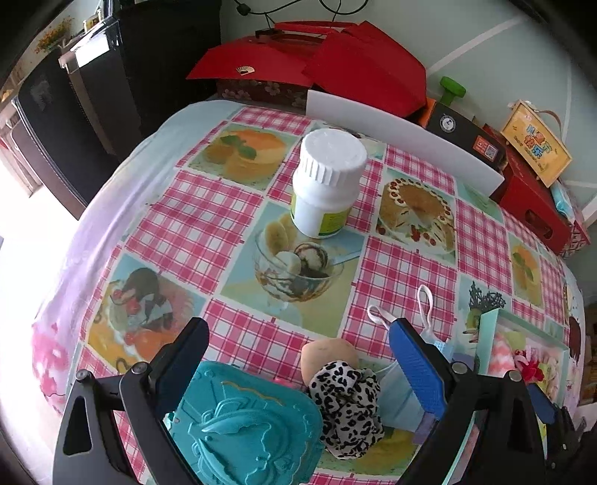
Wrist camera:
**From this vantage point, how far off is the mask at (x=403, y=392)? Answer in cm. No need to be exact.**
15

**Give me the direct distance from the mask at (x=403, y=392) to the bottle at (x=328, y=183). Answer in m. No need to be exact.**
0.18

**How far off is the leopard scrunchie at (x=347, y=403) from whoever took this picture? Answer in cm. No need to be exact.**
14

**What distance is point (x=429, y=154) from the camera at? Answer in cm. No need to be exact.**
33

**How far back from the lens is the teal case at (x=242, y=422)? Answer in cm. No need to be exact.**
9

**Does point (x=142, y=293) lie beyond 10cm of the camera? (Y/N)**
Y

